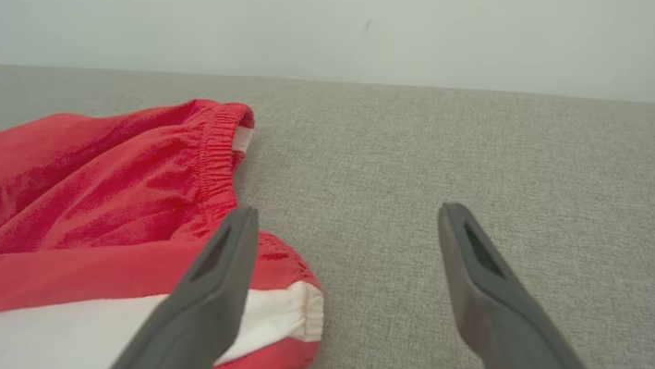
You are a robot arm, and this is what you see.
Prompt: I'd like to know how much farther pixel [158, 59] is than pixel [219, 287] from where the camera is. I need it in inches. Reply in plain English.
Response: From the viewpoint, pixel [158, 59] is farther than pixel [219, 287] by approximately 21.4 inches.

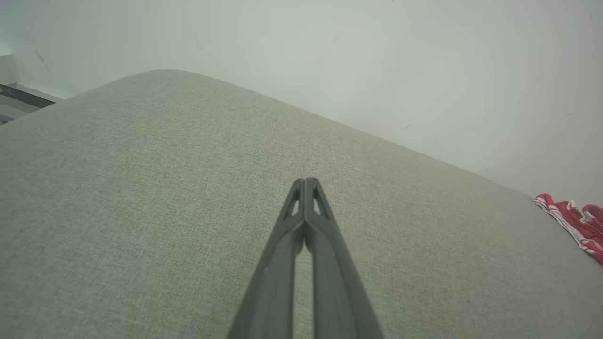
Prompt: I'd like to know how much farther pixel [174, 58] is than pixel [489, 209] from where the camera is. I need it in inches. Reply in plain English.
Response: From the viewpoint, pixel [174, 58] is farther than pixel [489, 209] by approximately 9.0 inches.

